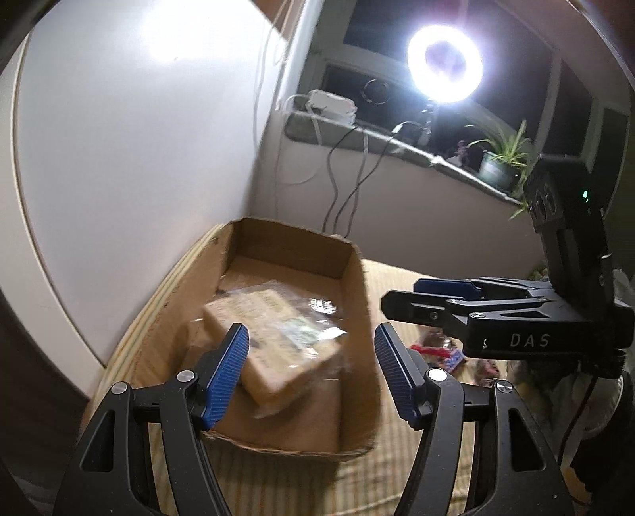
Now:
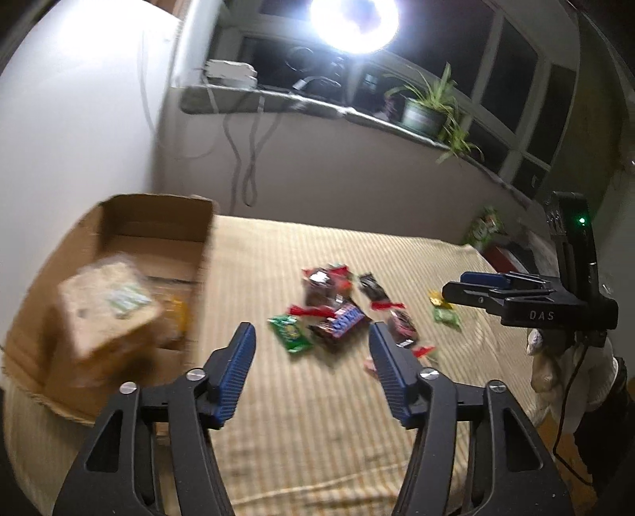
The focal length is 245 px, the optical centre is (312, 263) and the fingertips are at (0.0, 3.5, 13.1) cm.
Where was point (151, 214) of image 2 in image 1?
[285, 243]
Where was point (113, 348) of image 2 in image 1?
[303, 383]
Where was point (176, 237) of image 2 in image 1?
[307, 269]
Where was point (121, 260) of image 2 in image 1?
[275, 290]
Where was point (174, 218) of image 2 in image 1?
[309, 252]
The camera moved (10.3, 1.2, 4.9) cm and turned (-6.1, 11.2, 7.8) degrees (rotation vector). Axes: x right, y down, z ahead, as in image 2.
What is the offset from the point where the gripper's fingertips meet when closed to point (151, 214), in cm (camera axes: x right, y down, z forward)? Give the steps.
Match in image 1: (285, 243)
Lens distortion: too large to triangulate
Depth by eye: about 26.2 cm
Right of the camera: about -20.8 cm
Down from the camera: about -6.3 cm
Offset = (right, down, depth) - fingertips = (-20.8, -6.3, 26.2) - (0.0, 3.5, 13.1) = (-20.8, -9.8, 13.1) cm
Between the fingers? no
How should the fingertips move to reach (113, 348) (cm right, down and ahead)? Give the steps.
Match in image 1: (303, 383)
Lens distortion: too large to triangulate
Depth by eye: about 11.3 cm
Right of the camera: about -13.1 cm
Down from the camera: about 5.5 cm
Offset = (right, down, depth) - fingertips = (-13.1, 5.5, 11.3) - (0.0, 3.5, 13.1) = (-13.1, 2.0, -1.8) cm
Between the fingers? no
